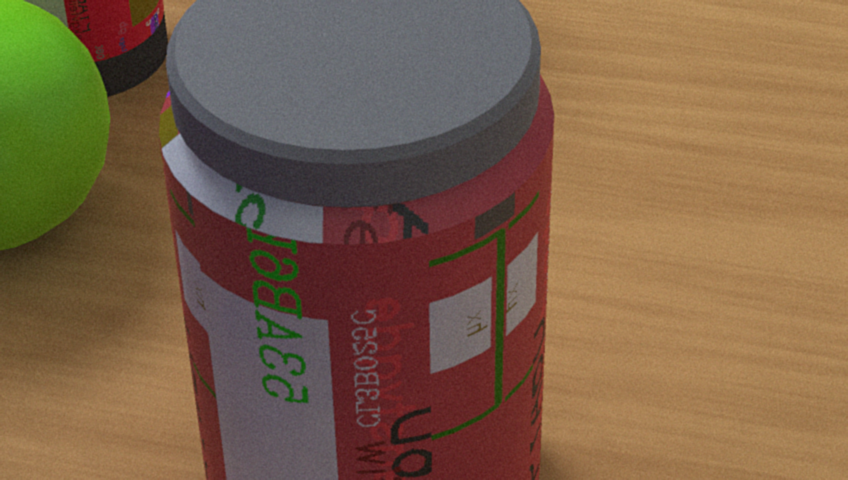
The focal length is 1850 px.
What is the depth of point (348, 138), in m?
0.367
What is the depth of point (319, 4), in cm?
40.2
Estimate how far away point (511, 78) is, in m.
0.381
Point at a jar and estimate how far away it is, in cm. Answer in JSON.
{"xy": [361, 235], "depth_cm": 37.3}
